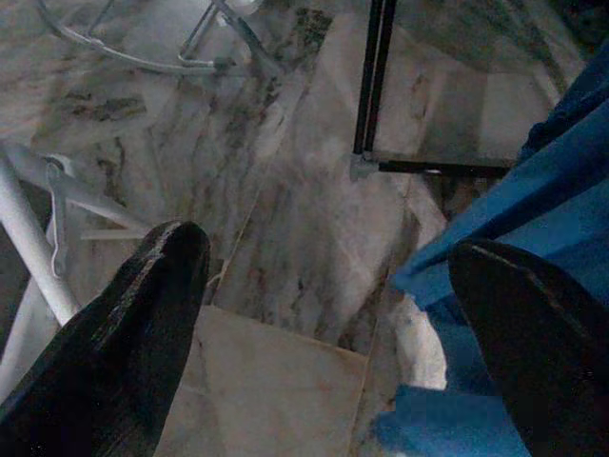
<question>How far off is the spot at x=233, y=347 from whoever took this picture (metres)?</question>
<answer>0.666</answer>
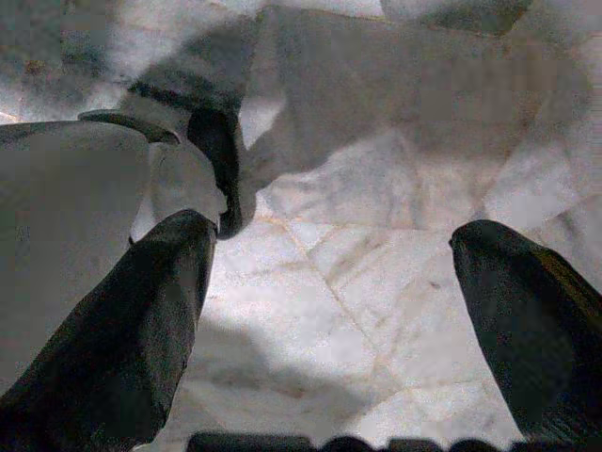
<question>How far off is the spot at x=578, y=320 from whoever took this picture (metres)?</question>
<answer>0.063</answer>
